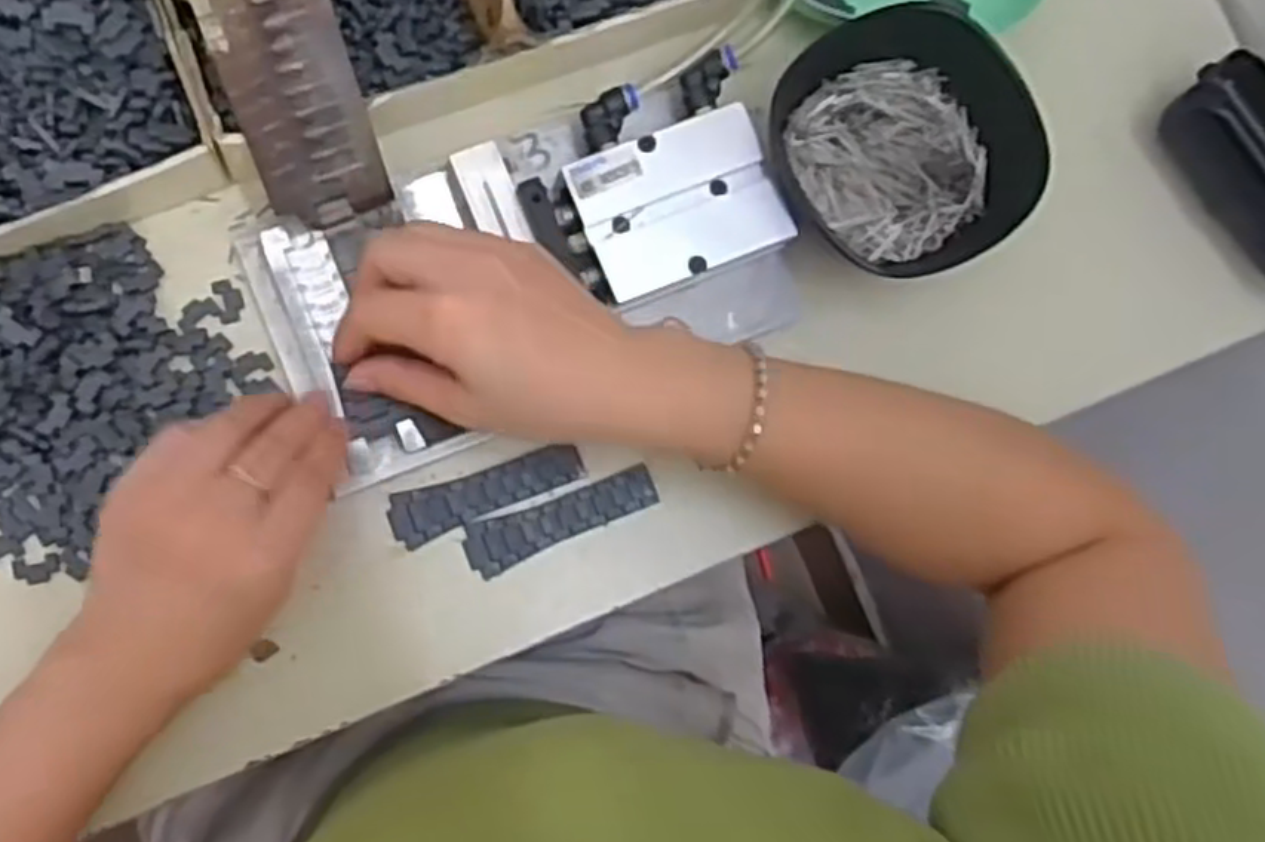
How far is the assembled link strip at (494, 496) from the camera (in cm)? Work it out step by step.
Edge pixels: (389, 525), (585, 465)
True size ~ 8.8 cm
Apparent size = sqrt((585 - 389)**2 + (525 - 465)**2) = 205 px
Focal length ~ 1030 px
Depth = focal length * true size / apparent size = 1030 * 8.8 / 205 = 44.2 cm
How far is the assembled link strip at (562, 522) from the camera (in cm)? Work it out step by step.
Edge pixels: (466, 559), (651, 475)
True size ~ 8.8 cm
Apparent size = sqrt((651 - 466)**2 + (559 - 475)**2) = 203 px
Depth = focal length * true size / apparent size = 1030 * 8.8 / 203 = 44.7 cm
